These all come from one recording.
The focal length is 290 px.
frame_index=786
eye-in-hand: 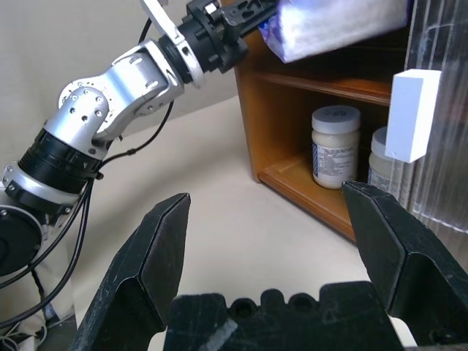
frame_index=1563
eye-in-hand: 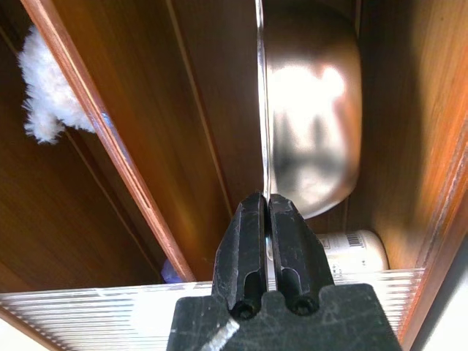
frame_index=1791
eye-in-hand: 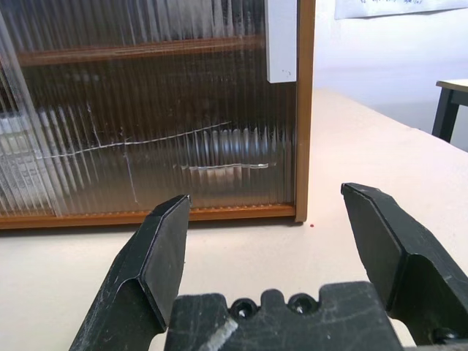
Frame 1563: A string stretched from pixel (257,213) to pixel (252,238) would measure 0.5 inches.
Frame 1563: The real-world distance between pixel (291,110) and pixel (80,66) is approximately 3.9 inches.
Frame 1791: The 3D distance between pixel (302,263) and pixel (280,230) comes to 1.4 inches.
